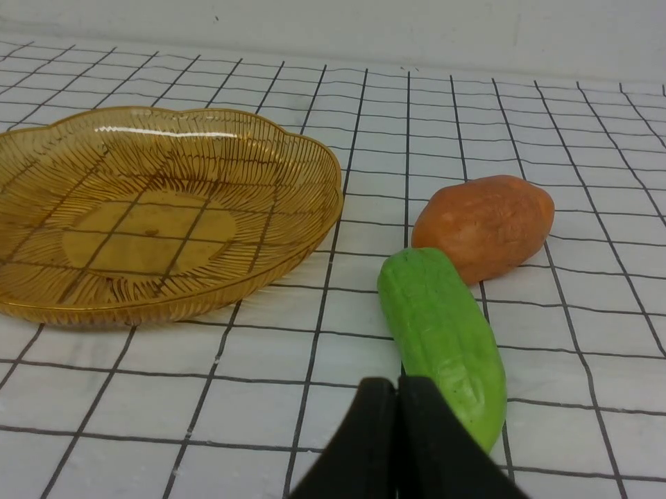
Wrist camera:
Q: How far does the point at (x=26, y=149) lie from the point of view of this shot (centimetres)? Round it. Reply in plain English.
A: Relative to the camera, the point at (x=26, y=149) sits at a depth of 46cm.
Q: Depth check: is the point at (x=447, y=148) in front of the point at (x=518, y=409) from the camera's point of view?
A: No.
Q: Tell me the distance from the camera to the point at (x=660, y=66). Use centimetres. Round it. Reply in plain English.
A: Relative to the camera, the point at (x=660, y=66) sits at a depth of 71cm.
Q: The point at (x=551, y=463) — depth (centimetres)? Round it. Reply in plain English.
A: The z-distance from the camera to the point at (x=551, y=463) is 28cm.
